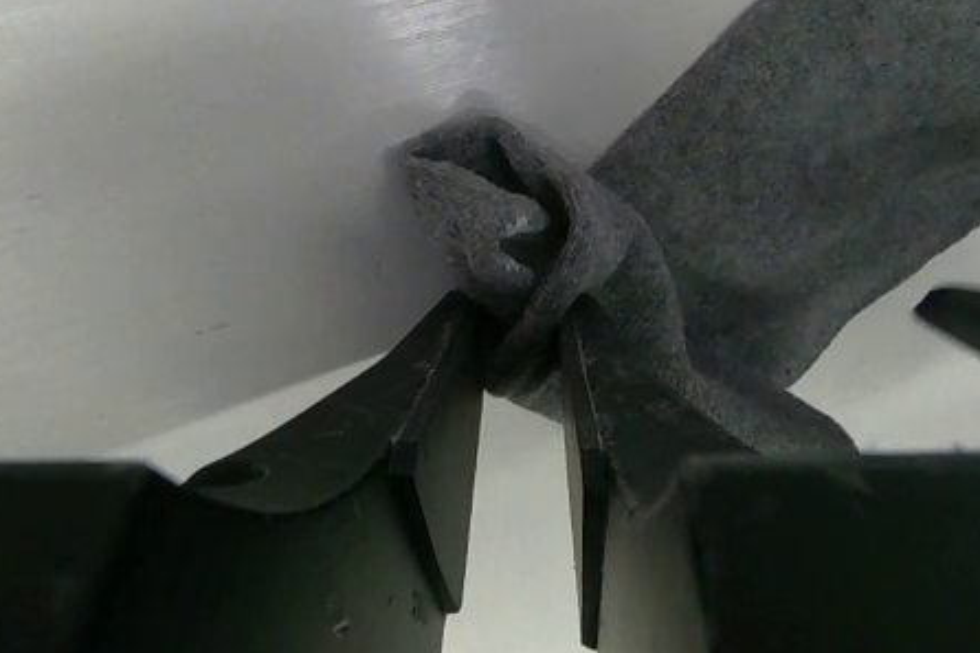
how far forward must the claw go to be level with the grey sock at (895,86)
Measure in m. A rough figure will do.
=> I'd say 0.04m.
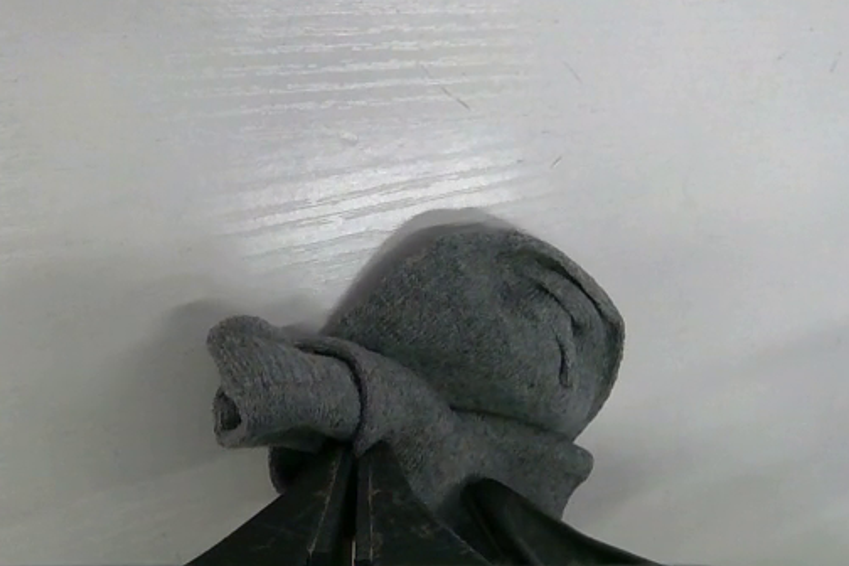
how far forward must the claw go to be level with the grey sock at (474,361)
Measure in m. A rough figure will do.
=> I'd say 0.02m.
